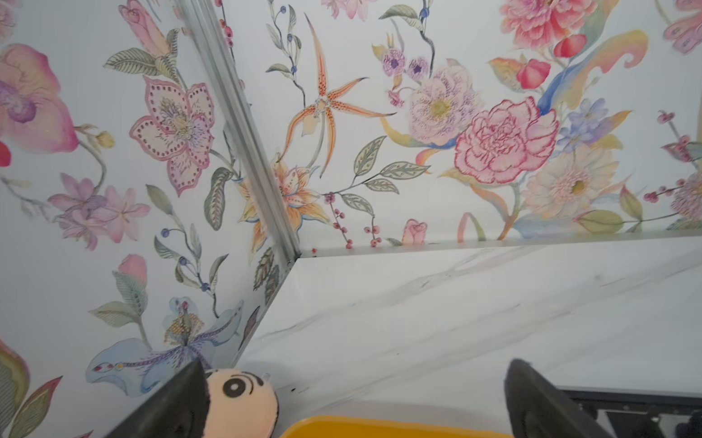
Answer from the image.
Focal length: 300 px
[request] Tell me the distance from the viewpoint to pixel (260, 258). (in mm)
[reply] 622
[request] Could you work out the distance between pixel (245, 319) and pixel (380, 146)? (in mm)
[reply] 385
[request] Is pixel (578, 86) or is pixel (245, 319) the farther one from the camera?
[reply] pixel (245, 319)
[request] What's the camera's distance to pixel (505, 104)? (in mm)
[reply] 468
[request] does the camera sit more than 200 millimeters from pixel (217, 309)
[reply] Yep.
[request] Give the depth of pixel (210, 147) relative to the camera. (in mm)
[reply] 512
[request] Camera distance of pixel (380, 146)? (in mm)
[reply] 546
